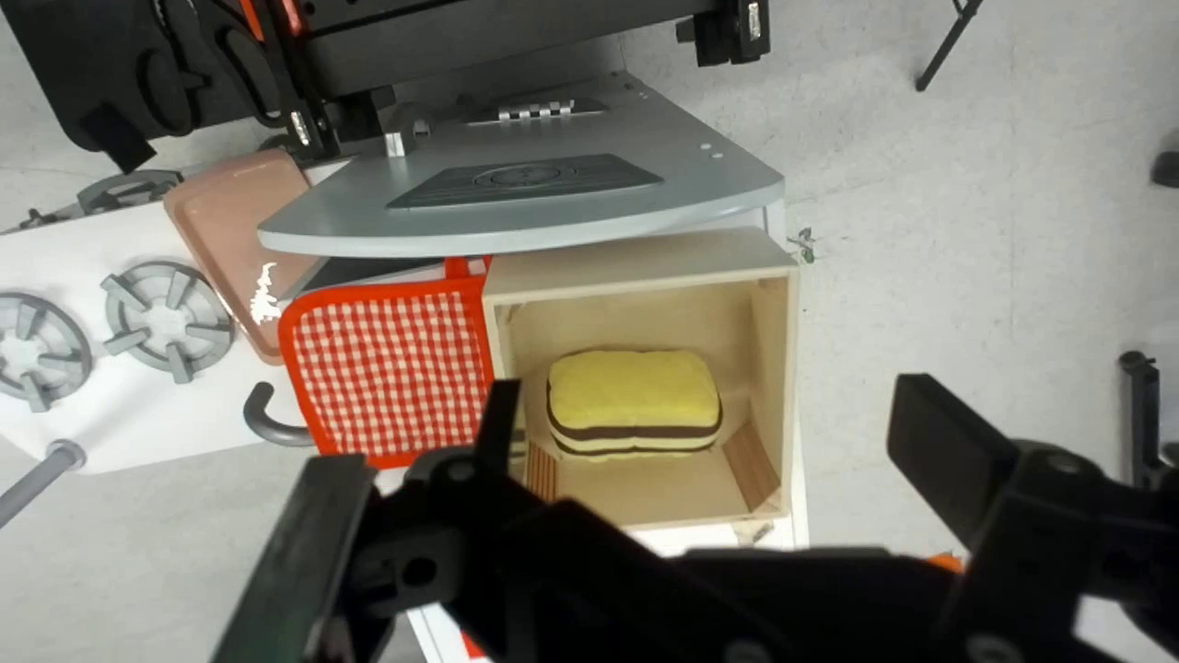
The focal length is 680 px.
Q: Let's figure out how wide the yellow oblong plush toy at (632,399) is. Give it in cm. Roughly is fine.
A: Maybe 5 cm.
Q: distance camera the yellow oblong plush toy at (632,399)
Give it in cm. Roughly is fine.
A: I'd estimate 32 cm.
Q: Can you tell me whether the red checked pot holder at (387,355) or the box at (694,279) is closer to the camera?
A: The box, it seems.
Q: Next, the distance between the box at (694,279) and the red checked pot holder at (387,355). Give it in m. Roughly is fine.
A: About 0.17 m apart.
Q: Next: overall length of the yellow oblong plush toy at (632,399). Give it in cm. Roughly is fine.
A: Probably 8 cm.
